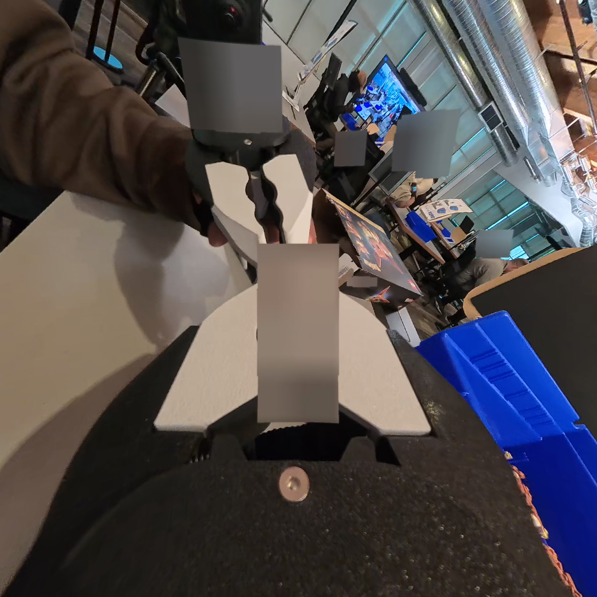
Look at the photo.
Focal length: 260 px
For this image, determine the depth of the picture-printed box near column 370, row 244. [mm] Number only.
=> 641
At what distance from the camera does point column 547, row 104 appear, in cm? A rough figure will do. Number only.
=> 435
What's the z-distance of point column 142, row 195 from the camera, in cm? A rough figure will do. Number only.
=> 30
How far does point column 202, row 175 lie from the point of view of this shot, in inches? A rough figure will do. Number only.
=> 7
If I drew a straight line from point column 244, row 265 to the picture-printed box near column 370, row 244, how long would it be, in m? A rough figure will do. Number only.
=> 0.51
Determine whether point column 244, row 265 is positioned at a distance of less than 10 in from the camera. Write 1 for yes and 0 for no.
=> 1
